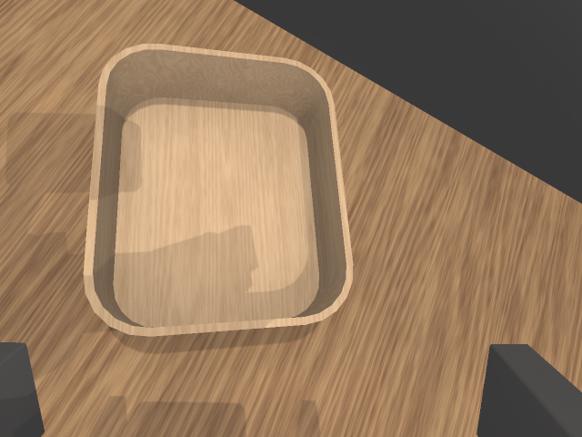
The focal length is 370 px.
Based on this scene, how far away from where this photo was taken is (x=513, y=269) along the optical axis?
0.307 meters

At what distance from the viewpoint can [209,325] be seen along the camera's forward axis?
0.187 metres

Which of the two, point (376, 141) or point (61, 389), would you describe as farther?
point (376, 141)

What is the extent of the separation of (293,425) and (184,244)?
0.134 metres

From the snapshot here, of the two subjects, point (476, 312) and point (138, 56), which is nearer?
point (138, 56)

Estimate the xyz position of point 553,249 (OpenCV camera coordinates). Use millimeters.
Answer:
(229, 27, 323)

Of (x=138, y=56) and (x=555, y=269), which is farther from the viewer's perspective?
(x=555, y=269)

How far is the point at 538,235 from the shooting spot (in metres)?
0.324

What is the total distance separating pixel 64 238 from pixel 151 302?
6.8 cm

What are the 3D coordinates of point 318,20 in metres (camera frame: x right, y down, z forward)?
(0.114, -0.814, 1.526)

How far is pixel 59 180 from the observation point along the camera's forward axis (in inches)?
9.40

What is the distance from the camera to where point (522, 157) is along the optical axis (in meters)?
1.593

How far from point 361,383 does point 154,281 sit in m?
0.153

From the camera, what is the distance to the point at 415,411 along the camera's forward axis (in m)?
0.254

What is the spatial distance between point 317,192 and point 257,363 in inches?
4.78

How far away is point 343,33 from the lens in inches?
60.59

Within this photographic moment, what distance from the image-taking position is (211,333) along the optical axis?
0.236 meters

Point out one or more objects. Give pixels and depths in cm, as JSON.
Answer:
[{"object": "bin", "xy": [215, 194], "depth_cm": 25.9}]
